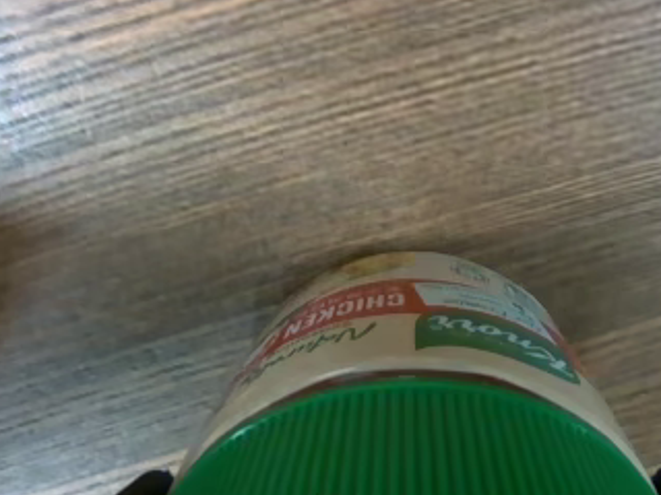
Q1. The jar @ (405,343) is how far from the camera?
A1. Its depth is about 0.080 metres.

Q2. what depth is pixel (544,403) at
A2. It's roughly 0.071 metres from the lens.

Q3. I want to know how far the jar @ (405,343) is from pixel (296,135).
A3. Around 0.061 metres.

